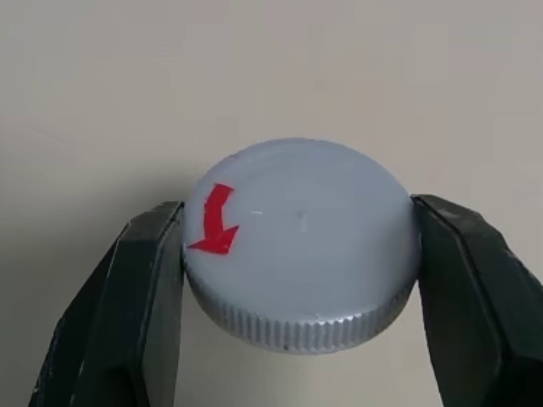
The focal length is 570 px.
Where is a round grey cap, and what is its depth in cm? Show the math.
Pixel: (301, 236)
Edge pixels: (181, 245), (420, 245)
Apparent size = 420 − 181 = 239 px
Physical size ≈ 4.7 cm
Depth = focal length × physical size ÷ apparent size = 570 × 4.7 ÷ 239 = 11.2 cm
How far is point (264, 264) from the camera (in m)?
0.109
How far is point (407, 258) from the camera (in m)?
0.111
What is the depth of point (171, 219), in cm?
11.4
